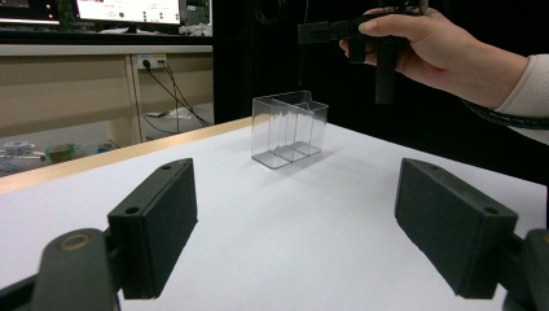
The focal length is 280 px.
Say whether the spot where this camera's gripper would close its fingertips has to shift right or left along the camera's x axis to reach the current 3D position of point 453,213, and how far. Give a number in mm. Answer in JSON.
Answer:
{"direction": "right", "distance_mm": 39}

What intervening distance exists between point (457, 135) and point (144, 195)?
105.5 centimetres

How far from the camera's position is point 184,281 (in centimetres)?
24.5

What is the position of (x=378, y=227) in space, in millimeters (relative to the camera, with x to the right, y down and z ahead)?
(124, 85, 334)

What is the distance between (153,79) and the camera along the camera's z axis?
157.8 centimetres

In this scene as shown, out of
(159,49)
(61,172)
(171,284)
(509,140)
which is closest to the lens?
(171,284)

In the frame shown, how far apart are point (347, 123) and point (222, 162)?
843 millimetres

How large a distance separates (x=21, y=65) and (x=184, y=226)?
5.031 ft

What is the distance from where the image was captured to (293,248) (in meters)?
0.293

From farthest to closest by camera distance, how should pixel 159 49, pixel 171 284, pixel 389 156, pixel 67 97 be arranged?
pixel 159 49 > pixel 67 97 > pixel 389 156 > pixel 171 284

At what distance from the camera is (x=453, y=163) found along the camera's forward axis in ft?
1.693

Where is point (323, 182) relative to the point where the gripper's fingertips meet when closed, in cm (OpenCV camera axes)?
(6.3, 3.2, 30.9)

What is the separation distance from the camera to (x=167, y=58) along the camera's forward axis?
1.582m

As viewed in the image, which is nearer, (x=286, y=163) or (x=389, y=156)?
(x=286, y=163)

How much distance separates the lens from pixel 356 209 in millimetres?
364

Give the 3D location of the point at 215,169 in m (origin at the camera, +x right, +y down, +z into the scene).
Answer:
(-0.091, 0.021, 0.434)

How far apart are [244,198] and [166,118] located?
1.900m

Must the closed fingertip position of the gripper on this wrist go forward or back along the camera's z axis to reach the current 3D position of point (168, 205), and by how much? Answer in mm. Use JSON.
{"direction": "back", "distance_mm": 37}

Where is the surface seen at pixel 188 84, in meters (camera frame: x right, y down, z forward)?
(-0.529, -0.436, 1.727)

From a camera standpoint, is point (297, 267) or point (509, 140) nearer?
point (297, 267)

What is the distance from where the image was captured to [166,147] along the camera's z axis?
532mm

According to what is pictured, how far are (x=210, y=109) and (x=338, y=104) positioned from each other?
3.330ft

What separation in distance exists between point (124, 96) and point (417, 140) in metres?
1.447

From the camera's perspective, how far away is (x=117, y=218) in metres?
0.064

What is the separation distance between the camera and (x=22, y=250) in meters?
0.261

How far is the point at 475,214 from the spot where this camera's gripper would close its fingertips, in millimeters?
61

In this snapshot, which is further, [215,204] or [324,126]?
[324,126]
